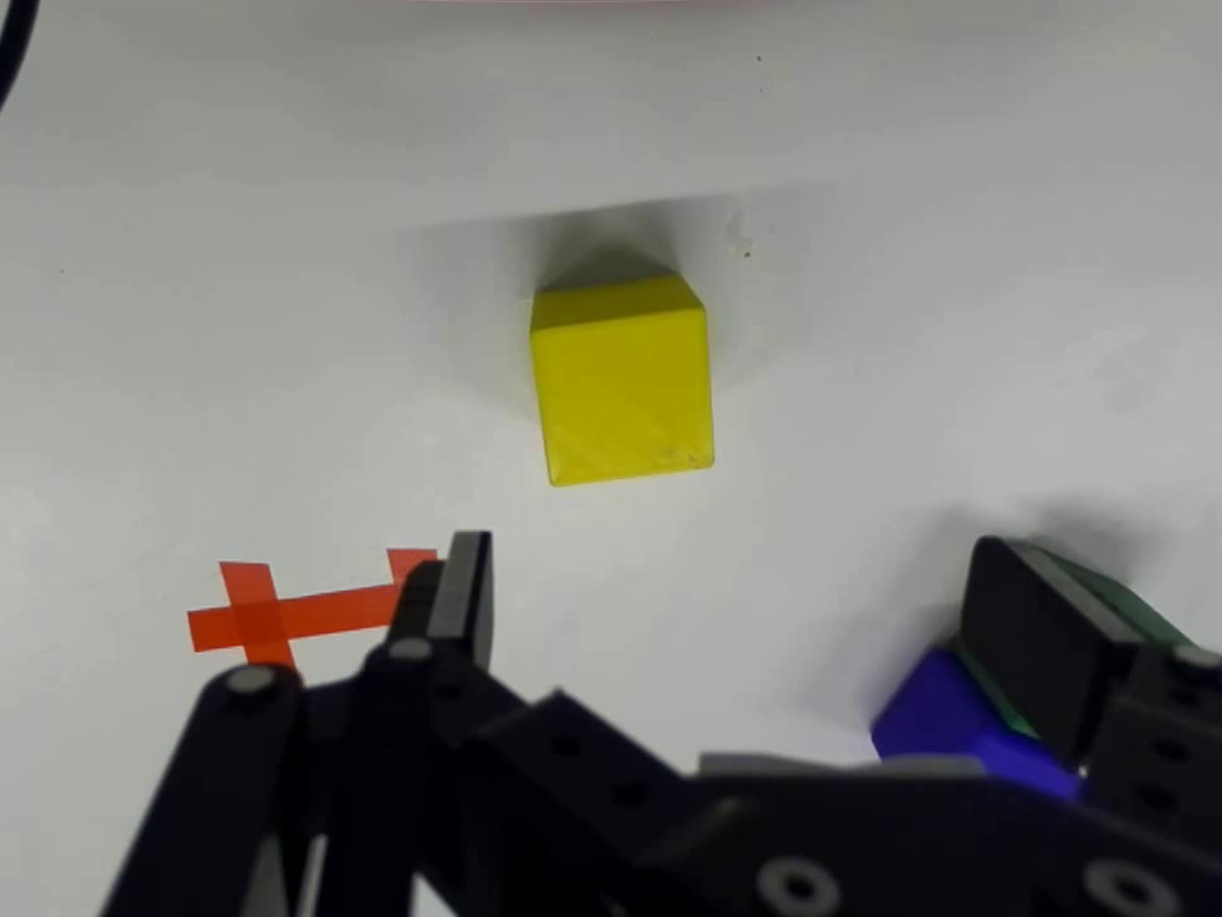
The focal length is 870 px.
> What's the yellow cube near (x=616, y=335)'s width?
About 4.9 centimeters across.
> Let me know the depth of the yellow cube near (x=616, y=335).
Looks like 24.4 centimeters.
